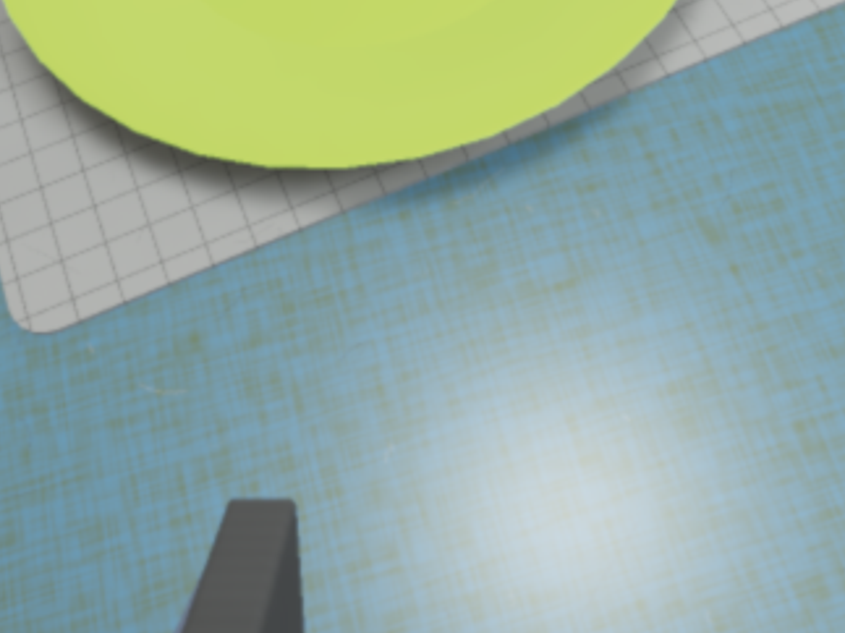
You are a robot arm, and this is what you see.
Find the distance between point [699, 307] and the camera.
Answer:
35.0 centimetres
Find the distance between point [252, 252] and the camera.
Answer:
36.8 centimetres
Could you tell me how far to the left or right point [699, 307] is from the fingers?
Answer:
right by 5.0 centimetres
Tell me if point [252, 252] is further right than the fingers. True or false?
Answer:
false
